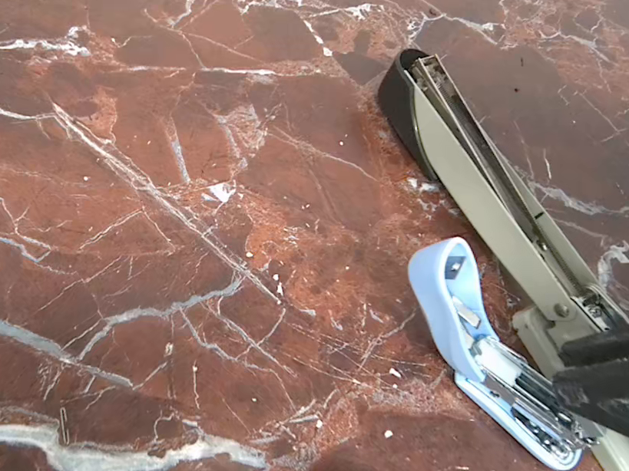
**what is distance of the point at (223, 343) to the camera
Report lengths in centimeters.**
21.8 cm.

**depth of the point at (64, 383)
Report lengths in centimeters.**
18.2 cm.

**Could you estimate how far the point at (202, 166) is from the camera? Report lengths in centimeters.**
25.3 cm.

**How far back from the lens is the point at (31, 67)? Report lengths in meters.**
0.234 m.

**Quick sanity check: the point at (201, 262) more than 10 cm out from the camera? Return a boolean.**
True

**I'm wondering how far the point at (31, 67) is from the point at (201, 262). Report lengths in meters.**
0.128 m.

